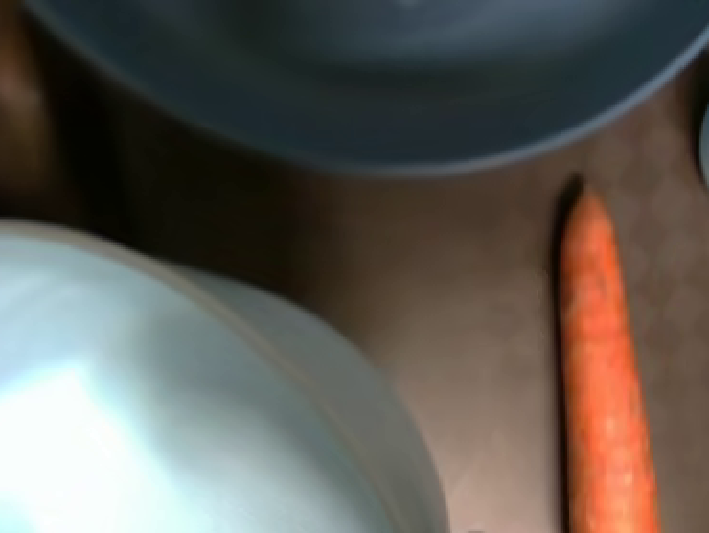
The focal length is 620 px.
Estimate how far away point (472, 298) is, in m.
0.198
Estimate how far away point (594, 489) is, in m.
0.187
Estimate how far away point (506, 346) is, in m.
0.202
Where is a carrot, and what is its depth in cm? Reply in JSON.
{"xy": [612, 476], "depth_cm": 18.4}
